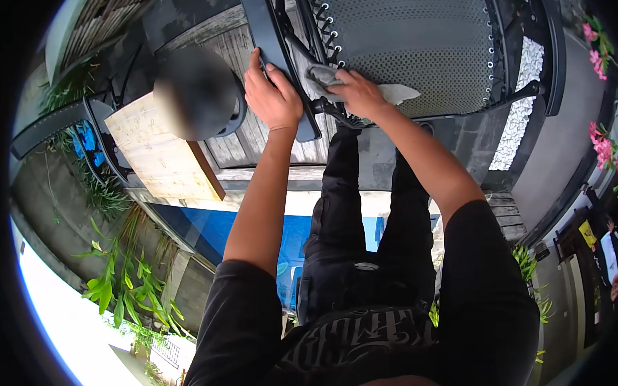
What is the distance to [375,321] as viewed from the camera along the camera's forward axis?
212mm

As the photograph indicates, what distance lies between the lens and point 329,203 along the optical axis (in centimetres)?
65.4

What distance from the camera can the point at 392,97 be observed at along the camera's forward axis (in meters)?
0.464

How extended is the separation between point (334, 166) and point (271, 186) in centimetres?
45.9

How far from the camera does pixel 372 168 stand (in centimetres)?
115.1

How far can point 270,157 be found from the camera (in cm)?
31.5

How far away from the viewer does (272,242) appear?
29.4 cm

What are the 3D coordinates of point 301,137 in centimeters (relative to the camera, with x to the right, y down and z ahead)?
(-1.5, -11.2, 40.8)

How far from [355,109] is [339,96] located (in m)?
0.048

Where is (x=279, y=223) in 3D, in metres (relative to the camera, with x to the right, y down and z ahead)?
(-0.046, 0.047, 0.316)

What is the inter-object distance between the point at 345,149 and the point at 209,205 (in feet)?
5.227

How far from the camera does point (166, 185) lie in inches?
31.54

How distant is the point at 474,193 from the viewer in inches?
8.70

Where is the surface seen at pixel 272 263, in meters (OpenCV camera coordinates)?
(-0.055, 0.104, 0.291)

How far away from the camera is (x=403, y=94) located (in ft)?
1.473
